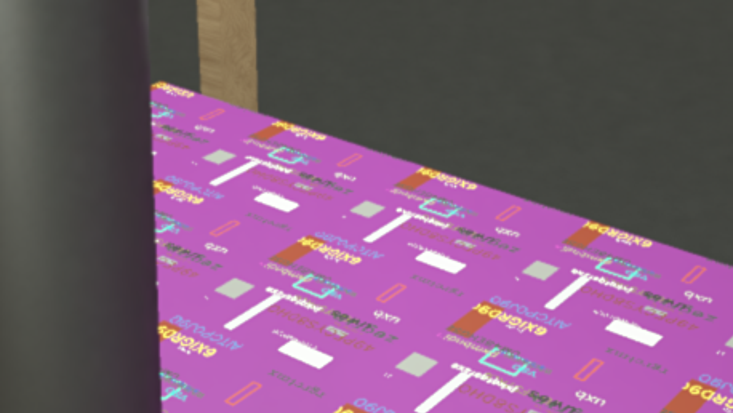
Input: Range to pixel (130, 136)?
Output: Looks like 13.9in.
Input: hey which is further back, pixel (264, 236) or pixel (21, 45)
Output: Pixel (264, 236) is the farther one.
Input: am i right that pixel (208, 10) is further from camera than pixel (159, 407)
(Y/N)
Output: Y
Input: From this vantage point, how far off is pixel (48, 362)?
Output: Roughly 14.7in from the viewpoint.
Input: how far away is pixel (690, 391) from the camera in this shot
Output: The depth is 34.9in.
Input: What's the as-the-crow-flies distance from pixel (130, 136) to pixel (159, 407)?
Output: That's roughly 4.3in.
